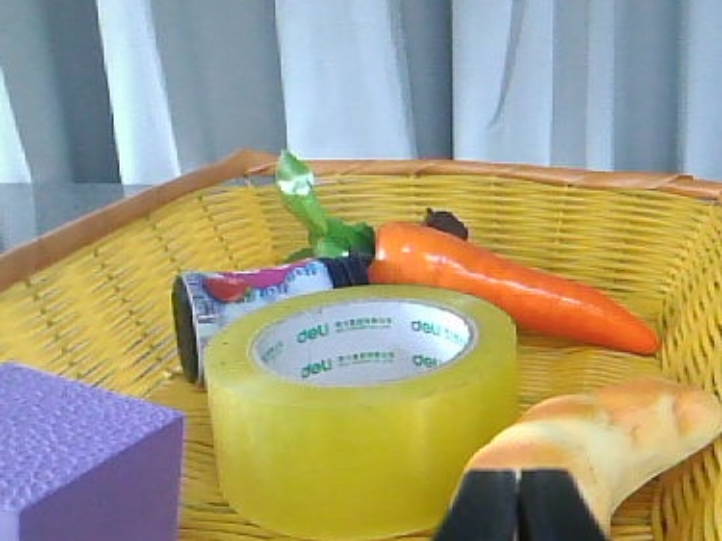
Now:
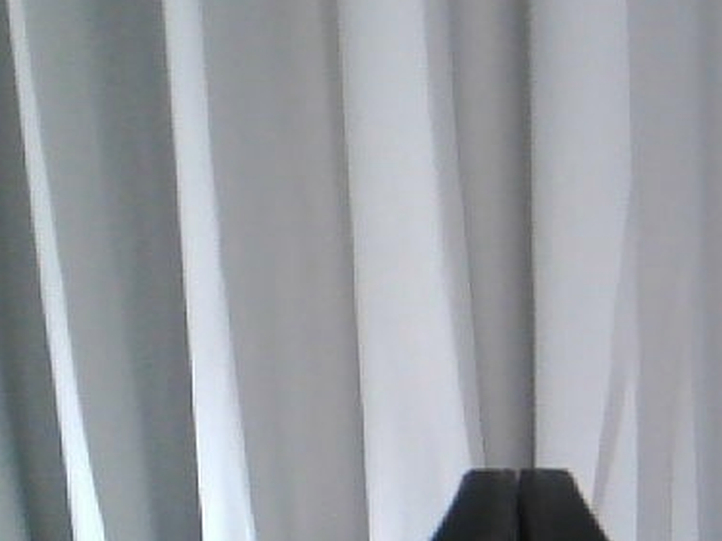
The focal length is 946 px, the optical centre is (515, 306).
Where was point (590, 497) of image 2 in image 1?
[508, 40]
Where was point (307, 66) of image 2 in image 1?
out of view
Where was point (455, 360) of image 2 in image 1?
out of view
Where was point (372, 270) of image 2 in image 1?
out of view
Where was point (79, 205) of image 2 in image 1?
out of view
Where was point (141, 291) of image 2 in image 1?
out of view
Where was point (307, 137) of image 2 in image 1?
out of view
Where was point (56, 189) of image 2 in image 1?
out of view
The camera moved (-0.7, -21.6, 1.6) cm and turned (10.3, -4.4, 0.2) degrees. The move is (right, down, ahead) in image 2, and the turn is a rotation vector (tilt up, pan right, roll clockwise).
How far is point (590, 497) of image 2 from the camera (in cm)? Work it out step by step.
In image 1: (508, 40)
Lens distortion: small
Corrected for the turn = (508, 40) rotated by (-10.3, 4.4, -0.2) degrees = (579, 216)
Parallax in y = 216 - 497 = -281 px
Pixels from centre = 216 - 306 = -90 px
Depth = (focal length · move down - pixels from centre · move ahead) / parallax = (946 · (-21.6) - (-90) · 1.6) / (-281) = (-20433.6 - (-144)) / (-281) = -20289.6 / (-281) = 72.2 cm
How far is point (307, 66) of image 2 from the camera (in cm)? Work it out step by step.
In image 1: out of view, so can't triangulate
Depth ≈ 69.4 cm
